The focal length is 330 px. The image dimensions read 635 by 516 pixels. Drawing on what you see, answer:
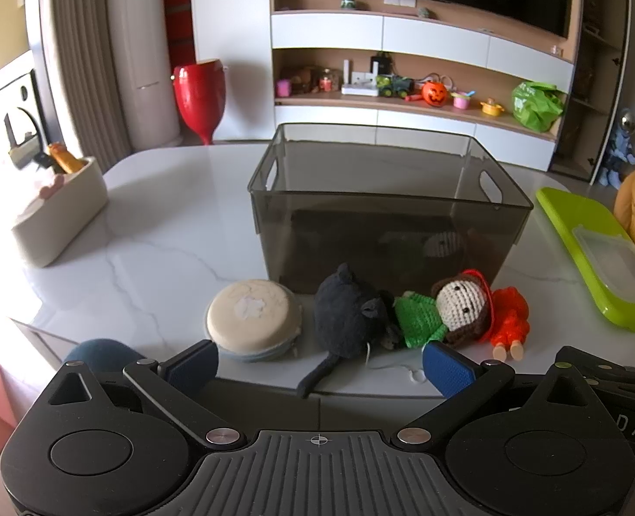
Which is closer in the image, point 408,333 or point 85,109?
point 408,333

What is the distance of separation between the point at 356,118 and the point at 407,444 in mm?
1948

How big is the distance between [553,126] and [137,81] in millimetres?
2752

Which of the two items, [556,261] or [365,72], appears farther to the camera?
[365,72]

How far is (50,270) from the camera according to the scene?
1.391ft

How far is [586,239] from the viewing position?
44.0cm

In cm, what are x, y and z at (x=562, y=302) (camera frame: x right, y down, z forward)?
(34.7, 6.0, 36.0)

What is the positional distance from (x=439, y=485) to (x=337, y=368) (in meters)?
0.27

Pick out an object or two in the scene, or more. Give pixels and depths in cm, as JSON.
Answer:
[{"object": "black plush mouse", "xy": [350, 320], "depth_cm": 28.3}, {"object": "worktop", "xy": [153, 255], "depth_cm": 44.5}, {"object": "smoked bin", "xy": [387, 220], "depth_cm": 29.7}]

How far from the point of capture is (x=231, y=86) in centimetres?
184.0

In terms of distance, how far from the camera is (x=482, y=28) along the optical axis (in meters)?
1.39

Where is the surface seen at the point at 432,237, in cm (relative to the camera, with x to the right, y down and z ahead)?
(11.4, -2.1, 30.7)

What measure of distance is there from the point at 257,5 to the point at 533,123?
1821 millimetres

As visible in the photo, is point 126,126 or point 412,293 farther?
point 126,126

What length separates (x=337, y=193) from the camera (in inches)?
11.08

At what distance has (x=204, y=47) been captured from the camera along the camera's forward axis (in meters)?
1.71

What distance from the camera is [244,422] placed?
10.90 inches

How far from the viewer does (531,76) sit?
1.39 meters
